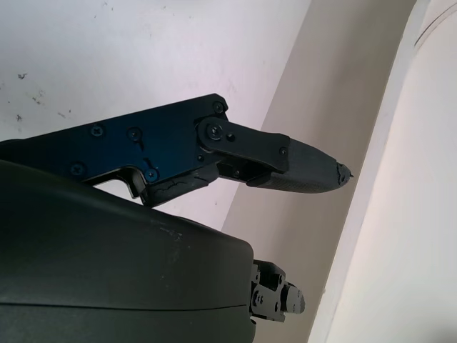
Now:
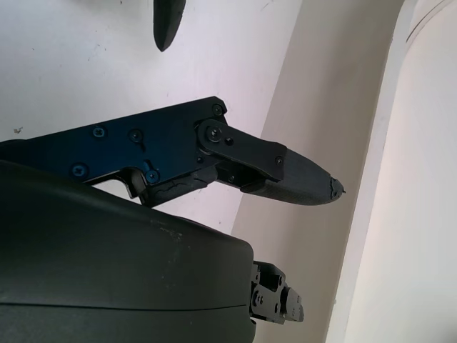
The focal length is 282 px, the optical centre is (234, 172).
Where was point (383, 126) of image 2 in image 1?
[385, 124]
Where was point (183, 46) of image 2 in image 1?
[192, 22]
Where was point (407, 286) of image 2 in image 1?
[397, 284]
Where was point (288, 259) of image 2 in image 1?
[281, 248]
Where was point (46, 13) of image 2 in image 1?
out of view
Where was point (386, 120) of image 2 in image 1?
[389, 118]
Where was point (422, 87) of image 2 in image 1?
[428, 89]
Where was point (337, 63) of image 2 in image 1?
[345, 59]
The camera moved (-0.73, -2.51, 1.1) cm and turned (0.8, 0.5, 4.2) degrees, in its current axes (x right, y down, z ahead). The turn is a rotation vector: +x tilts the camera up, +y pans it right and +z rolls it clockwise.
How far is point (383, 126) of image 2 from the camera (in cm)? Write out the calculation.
Match in image 1: (385, 124)
Lens distortion: small
Without the rotation = (385, 124) rotated by (-0.8, -0.5, -4.2) degrees = (378, 117)
Shift in y = 117 - 126 = -9 px, too small to triangulate
Depth by eye: about 71.9 cm
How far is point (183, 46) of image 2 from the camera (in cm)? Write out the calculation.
Match in image 1: (192, 22)
Lens distortion: small
Without the rotation = (192, 22) rotated by (-0.8, -0.5, -4.2) degrees = (179, 30)
Shift in y = 30 - 46 = -16 px
Pixels from centre = 30 - 172 = -142 px
Depth = (focal length * move down - pixels from centre * move ahead) / shift = (282 * (-2.51) - (-142) * 1.1) / (-16) = (-707.82 - (-156.2)) / (-16) = -551.62 / (-16) = 34.5 cm
